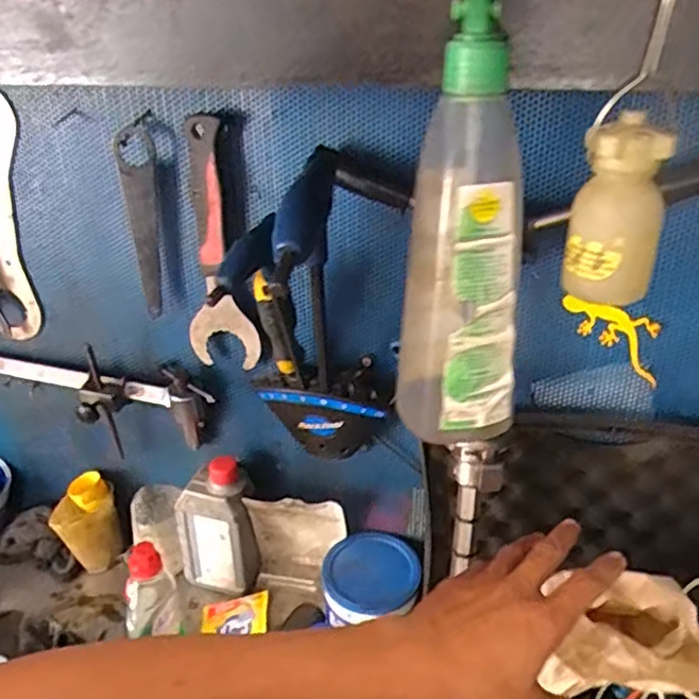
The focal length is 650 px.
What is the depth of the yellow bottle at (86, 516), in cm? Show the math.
Edges: (67, 487), (121, 554)
Actual span ≈ 10.7 cm
Span in pixels = √((121 - 67)² + (554 - 487)²) = 86 px
Depth = focal length × actual span / span in pixels = 650 × 10.7 / 86 = 80.9 cm
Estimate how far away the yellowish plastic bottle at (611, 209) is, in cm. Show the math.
Edges: (634, 111), (602, 304)
Actual span ≈ 9.2 cm
Span in pixels = √((634 - 602)² + (304 - 111)²) = 196 px
Depth = focal length × actual span / span in pixels = 650 × 9.2 / 196 = 30.5 cm
